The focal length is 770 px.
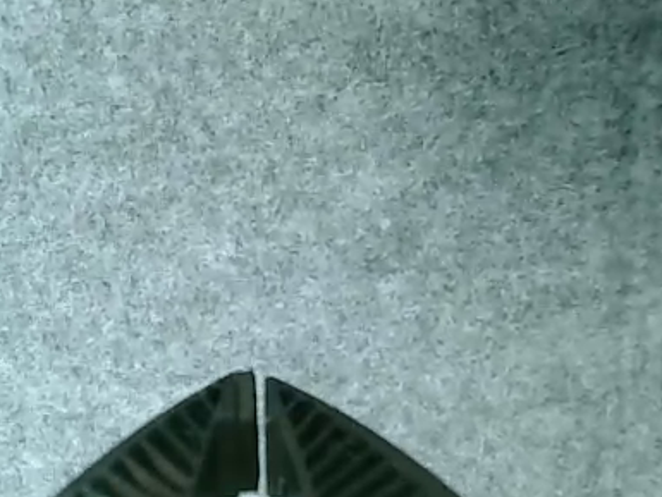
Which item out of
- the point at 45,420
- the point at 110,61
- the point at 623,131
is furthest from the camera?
the point at 45,420

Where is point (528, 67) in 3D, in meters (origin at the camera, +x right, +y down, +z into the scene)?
(0.050, -0.046, 0.202)

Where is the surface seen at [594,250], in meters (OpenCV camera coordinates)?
(0.069, 0.001, 0.207)

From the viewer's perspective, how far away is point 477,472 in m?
0.223

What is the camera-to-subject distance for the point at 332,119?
0.702ft

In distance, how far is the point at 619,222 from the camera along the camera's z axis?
204mm

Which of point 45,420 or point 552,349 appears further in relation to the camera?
point 45,420

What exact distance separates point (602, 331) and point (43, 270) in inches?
6.50

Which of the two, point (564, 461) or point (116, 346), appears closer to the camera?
point (564, 461)

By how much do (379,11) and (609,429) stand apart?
12.8 cm

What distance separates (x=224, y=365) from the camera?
0.232 metres

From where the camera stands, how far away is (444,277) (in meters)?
0.215

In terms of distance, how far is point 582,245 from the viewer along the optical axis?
20.7 cm

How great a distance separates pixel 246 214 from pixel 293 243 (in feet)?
0.052

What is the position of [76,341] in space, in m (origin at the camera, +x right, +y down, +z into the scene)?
(-0.080, 0.029, 0.241)

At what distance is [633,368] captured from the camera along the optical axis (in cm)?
21.1

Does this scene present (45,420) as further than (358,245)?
Yes

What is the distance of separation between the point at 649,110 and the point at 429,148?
55mm

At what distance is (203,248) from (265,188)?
0.026 metres

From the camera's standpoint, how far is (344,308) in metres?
0.222

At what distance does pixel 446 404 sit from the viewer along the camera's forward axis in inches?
8.71

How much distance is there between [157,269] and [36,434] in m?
0.072

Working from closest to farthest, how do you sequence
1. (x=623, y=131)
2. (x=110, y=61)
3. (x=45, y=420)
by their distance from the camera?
(x=623, y=131) < (x=110, y=61) < (x=45, y=420)
